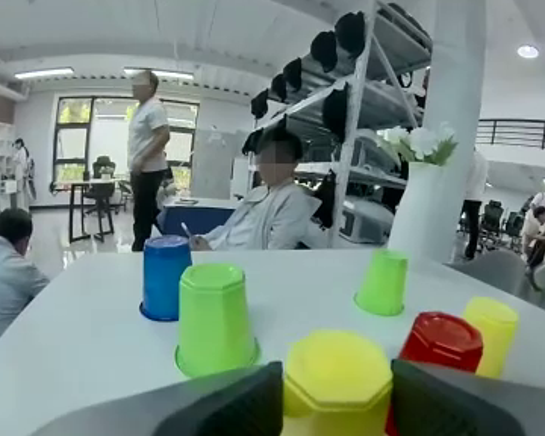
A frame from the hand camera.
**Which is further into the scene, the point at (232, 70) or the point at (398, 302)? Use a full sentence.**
In terms of distance to the camera, between the point at (232, 70) and the point at (398, 302) the larger belongs to the point at (232, 70).

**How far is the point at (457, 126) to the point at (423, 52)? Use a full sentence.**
A straight line from the point at (457, 126) to the point at (423, 52) would be 23.5 inches long.

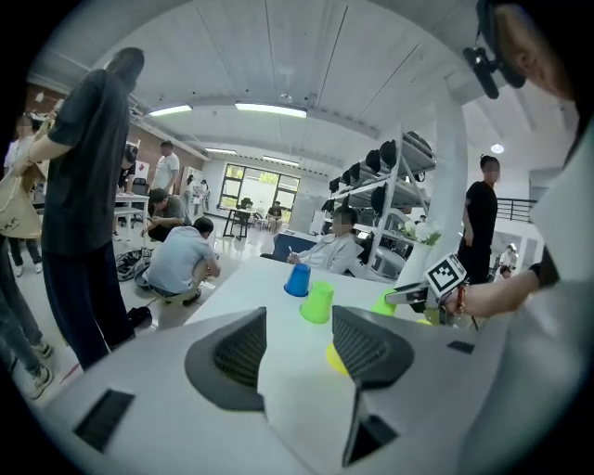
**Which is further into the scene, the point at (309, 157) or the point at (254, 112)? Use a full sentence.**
In terms of distance to the camera, between the point at (309, 157) and the point at (254, 112) the larger belongs to the point at (309, 157).

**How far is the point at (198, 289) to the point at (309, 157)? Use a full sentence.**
A straight line from the point at (198, 289) to the point at (309, 157) would be 166.0 inches long.

